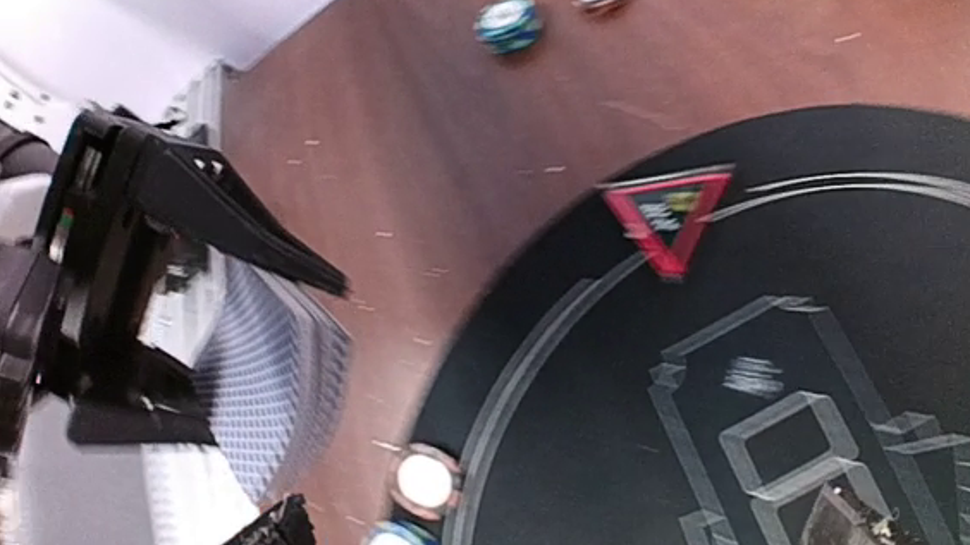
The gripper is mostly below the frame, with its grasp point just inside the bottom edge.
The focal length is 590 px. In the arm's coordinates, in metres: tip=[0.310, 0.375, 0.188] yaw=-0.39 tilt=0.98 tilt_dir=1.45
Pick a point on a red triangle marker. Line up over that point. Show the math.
Red triangle marker: at (661, 210)
Going straight down, the gripper lands at: (711, 526)
Offset right in the picture ≈ -0.009 m
Offset up in the picture ≈ 0.164 m
Picture right, in the arm's axes = (cos(yaw), sin(yaw)) = (cos(-0.39), sin(-0.39)) = (0.925, -0.380)
Picture up, in the arm's axes = (-sin(yaw), cos(yaw)) = (0.380, 0.925)
Move = offset right × picture right + offset up × picture up = -0.009 × (0.925, -0.380) + 0.164 × (0.380, 0.925) = (0.054, 0.155) m
Target = tip + move = (0.310, 0.375) + (0.054, 0.155) = (0.364, 0.530) m
Length of the move = √(0.054² + 0.155²) = 0.164 m
Lined up before moving (within 0.02 m)? 0.164 ≥ 0.02, so no
